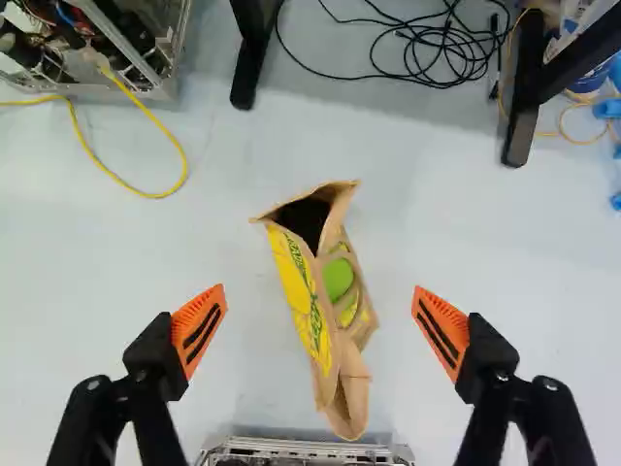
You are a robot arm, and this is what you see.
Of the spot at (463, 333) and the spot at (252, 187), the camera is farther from the spot at (252, 187).
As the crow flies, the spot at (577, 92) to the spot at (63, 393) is 189.6 cm.
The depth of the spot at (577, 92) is 72.1 cm.
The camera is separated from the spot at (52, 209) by 72.0 cm.
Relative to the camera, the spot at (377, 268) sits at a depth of 71.3 cm.
